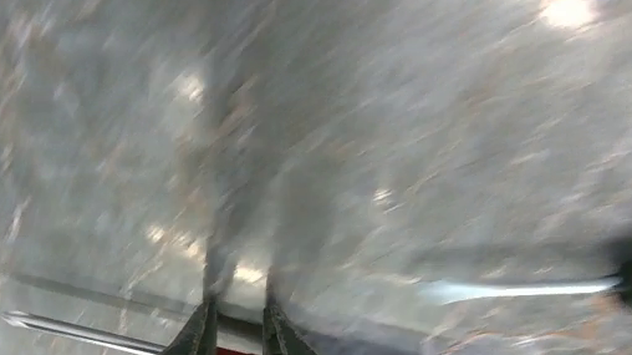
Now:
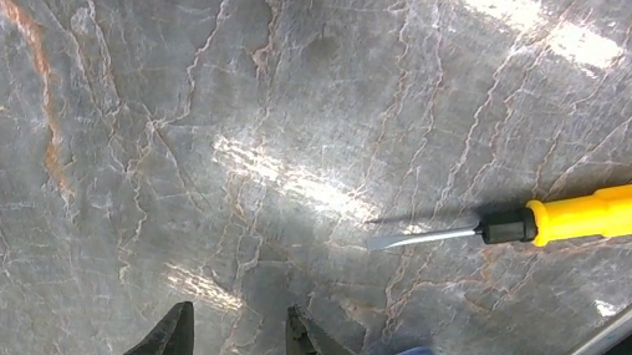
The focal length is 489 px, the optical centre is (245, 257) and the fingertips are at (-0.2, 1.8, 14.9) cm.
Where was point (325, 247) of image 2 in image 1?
[341, 273]
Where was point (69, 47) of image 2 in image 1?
out of view
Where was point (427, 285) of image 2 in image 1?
[490, 338]
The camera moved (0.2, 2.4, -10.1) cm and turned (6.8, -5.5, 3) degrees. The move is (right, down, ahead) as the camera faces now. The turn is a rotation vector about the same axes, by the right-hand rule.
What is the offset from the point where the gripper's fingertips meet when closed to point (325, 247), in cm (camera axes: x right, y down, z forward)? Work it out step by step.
Match in image 1: (341, 273)
Lens distortion: small
With the camera's turn undone = (341, 273) rotated by (-6.8, 5.5, -3) degrees = (394, 326)
Shift in y = 326 - 247 = 79 px
Pixels from centre = 326 - 257 = 69 px
Depth = (focal length × move down - pixels from centre × move ahead) / shift = (489 × 2.4 - 69 × (-10.1)) / 79 = (1173.6 - (-696.9)) / 79 = 1870.5 / 79 = 23.7 cm
Right of the camera = (x - centre x) × depth / focal length = (325 - 245) × 23.7 / 489 = 3.9 cm
Down from the camera = (y - centre y) × depth / focal length = (247 - 257) × 23.7 / 489 = -0.5 cm
From the fingertips = (right, down, depth) - fingertips = (3.9, -0.5, 23.7) - (-0.2, 1.8, 14.9) = (4.1, -2.3, 8.8) cm
Between the fingers? no
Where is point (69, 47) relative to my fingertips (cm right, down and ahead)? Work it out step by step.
Match in image 1: out of view, so can't triangulate
Depth by eye ≈ 19.4 cm
Right of the camera = (x - centre x) × depth / focal length = (69 - 245) × 19.4 / 489 = -7.0 cm
Down from the camera = (y - centre y) × depth / focal length = (47 - 257) × 19.4 / 489 = -8.3 cm
From the fingertips = (right, down, depth) - fingertips = (-7.0, -8.3, 19.4) - (-0.2, 1.8, 14.9) = (-6.8, -10.1, 4.5) cm
Between the fingers? no
